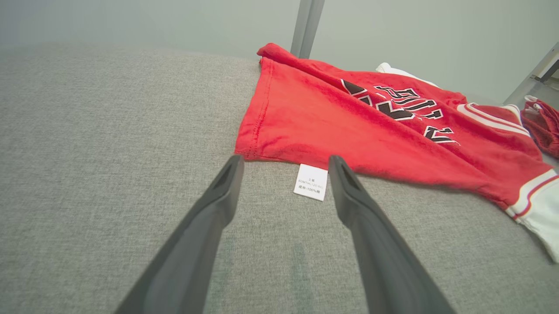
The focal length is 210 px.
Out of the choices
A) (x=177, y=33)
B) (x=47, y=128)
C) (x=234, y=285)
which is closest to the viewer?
(x=234, y=285)

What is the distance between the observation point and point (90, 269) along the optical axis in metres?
0.117

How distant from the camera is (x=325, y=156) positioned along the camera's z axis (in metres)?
0.196

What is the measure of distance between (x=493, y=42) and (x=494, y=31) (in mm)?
46

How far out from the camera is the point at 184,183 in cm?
16.5

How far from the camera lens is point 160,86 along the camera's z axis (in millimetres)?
252

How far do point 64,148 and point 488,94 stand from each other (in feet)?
4.444

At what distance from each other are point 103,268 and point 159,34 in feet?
2.226

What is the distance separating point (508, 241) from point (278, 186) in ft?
0.730

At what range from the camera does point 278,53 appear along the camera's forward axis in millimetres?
365

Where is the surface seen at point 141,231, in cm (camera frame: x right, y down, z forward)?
(-9.0, 5.4, 13.6)

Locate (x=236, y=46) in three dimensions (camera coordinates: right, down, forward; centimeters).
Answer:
(-13.2, -32.0, 65.6)

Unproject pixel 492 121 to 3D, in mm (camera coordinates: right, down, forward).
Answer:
(301, -39, 286)

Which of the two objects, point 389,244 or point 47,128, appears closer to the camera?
point 389,244

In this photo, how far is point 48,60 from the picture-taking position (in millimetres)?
266

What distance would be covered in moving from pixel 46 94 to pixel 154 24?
0.491 m

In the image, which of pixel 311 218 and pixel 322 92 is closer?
pixel 311 218

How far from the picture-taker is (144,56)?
0.311 m

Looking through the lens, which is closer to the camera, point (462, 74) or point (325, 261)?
point (325, 261)

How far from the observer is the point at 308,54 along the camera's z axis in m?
0.709

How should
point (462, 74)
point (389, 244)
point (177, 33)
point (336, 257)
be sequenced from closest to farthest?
point (389, 244)
point (336, 257)
point (177, 33)
point (462, 74)

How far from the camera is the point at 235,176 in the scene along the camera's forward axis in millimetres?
91

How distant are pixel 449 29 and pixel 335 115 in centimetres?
77.5
